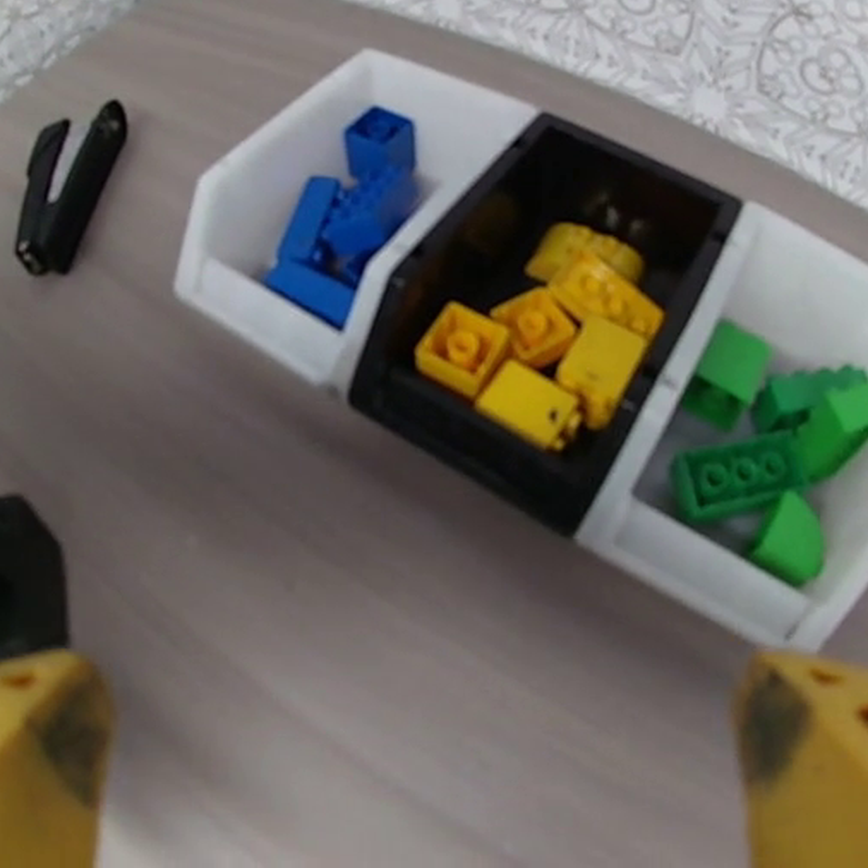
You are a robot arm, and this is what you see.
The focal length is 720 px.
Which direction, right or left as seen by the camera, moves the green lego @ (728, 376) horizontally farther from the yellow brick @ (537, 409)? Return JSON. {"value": "right"}
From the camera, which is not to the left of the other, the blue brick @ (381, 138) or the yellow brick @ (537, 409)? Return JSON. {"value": "the yellow brick"}
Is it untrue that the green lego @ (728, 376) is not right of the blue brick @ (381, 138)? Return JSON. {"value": "yes"}
